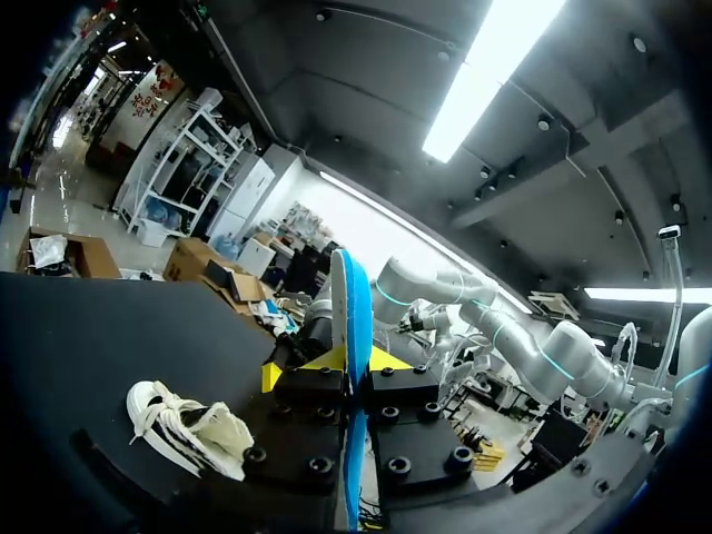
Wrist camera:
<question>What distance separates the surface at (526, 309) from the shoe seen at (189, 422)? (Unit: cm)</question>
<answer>approx 666.1cm</answer>
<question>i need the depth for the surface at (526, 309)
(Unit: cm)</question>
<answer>488.8cm from the camera.</answer>
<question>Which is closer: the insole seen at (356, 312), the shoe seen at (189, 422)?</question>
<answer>The insole, by the look of it.</answer>
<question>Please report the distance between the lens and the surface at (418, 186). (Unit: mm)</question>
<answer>I'd say 4631mm.</answer>
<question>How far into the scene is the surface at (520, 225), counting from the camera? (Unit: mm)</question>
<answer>Maybe 3559mm.</answer>
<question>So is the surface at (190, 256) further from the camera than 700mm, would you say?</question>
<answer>Yep</answer>
